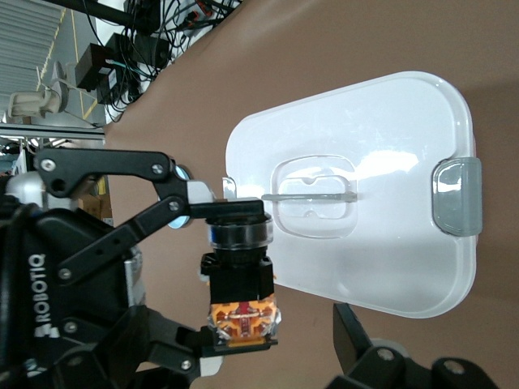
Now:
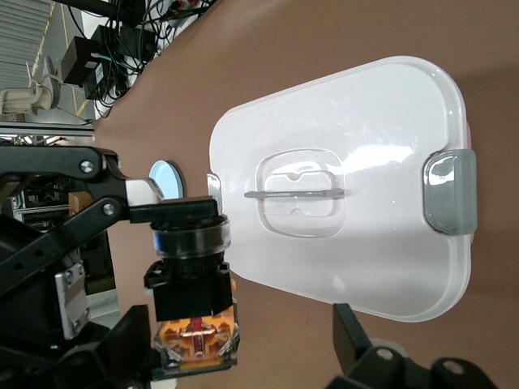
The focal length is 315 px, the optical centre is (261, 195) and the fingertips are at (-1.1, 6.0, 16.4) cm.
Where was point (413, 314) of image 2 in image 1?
[418, 310]
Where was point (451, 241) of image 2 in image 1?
[458, 242]
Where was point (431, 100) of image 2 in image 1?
[441, 111]
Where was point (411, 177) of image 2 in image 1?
[421, 182]
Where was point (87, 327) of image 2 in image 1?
[144, 309]
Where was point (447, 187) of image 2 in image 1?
[454, 192]
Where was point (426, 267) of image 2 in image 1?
[434, 267]
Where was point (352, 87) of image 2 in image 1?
[366, 99]
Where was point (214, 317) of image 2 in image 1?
[260, 302]
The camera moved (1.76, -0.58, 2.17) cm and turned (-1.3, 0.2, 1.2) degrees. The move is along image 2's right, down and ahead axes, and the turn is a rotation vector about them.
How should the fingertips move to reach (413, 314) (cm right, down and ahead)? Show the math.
Match in image 1: (418, 310)
Lens distortion: small
With the camera's turn undone = (418, 310) rotated by (1.3, -0.2, -1.2) degrees = (418, 299)
Parallax in y = 299 - 314 = -15 px
Pixels from centre = 299 - 195 = 104 px
Depth = (focal length * move down - pixels from centre * move ahead) / parallax = (315 * (-0.58) - 104 * 2.17) / (-15) = (-182.7 - 225.68) / (-15) = -408.38 / (-15) = 27.2 cm
Right of the camera ≈ 13.3 cm
Down from the camera ≈ 10.4 cm
Offset = (right, down, depth) - fingertips = (13.3, 10.4, 27.2) - (-1.1, 6.0, 16.4) = (14.4, 4.4, 10.8) cm
Would the fingertips close on that exact spot? no
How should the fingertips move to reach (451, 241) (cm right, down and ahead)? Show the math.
Match in image 1: (458, 242)
Lens distortion: small, but the point shifts too little to triangulate reliably
Depth ≈ 24.0 cm
Right of the camera ≈ 14.6 cm
Down from the camera ≈ 3.6 cm
Offset = (right, down, depth) - fingertips = (14.6, 3.6, 24.0) - (-1.1, 6.0, 16.4) = (15.7, -2.4, 7.6) cm
Would the fingertips close on that exact spot? no
